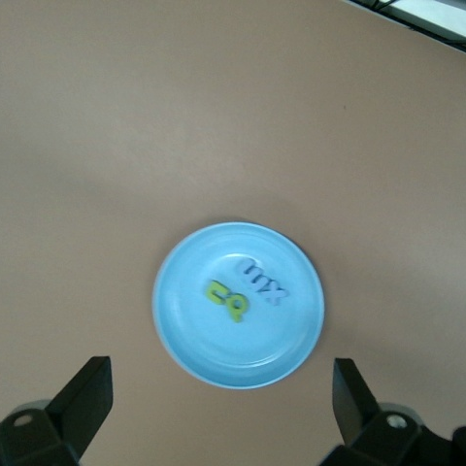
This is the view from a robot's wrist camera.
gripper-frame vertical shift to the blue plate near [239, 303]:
2 inches down
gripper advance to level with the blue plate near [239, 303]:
12 inches
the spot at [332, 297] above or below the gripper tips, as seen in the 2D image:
above
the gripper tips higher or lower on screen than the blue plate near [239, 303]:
lower
